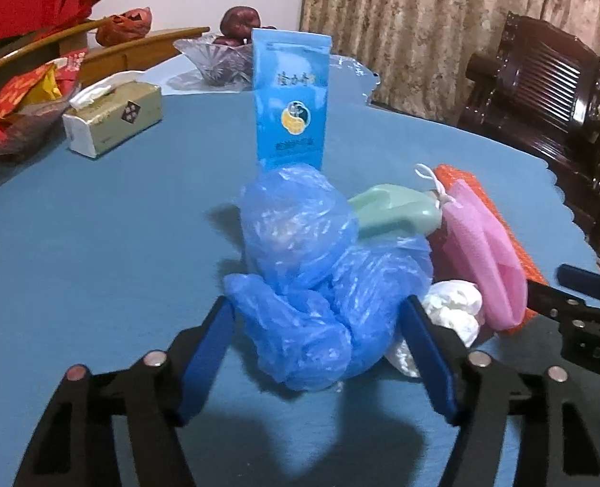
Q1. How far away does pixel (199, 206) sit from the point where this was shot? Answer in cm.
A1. Around 22 cm

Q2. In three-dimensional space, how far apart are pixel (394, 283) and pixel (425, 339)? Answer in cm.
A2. Around 3 cm

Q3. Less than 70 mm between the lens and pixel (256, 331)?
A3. No

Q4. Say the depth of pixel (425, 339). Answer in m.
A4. Around 0.08 m

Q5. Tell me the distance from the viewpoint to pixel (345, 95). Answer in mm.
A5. Around 464 mm

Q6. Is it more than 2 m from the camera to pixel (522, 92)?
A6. No

